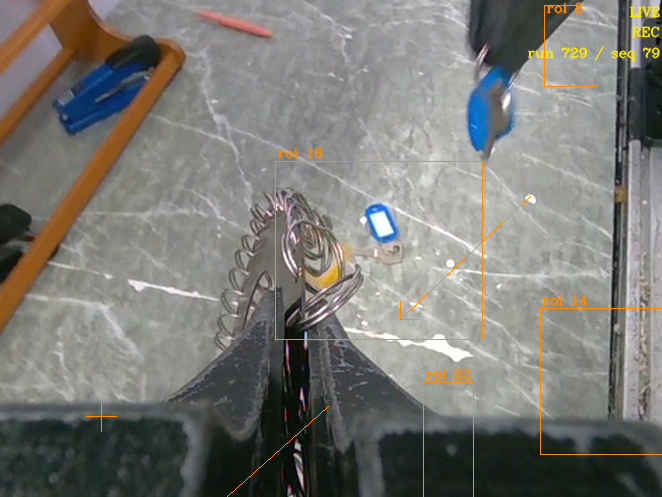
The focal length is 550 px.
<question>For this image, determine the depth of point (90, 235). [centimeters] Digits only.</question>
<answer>57.3</answer>
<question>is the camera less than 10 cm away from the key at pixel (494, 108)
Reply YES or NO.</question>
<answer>NO.</answer>
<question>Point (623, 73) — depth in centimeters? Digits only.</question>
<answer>61.2</answer>
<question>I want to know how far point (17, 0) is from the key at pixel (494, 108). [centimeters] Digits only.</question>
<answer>60.4</answer>
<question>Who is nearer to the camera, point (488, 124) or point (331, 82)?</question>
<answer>point (488, 124)</answer>
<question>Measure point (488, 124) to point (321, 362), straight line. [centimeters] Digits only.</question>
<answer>10.4</answer>
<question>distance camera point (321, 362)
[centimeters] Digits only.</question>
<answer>10.0</answer>
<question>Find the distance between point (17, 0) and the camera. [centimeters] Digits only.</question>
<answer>57.1</answer>
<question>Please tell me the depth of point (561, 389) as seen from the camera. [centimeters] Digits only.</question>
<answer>42.7</answer>
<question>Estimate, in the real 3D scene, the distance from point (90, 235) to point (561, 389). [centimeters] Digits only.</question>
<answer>47.2</answer>
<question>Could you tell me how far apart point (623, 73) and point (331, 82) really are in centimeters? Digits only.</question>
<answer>32.5</answer>
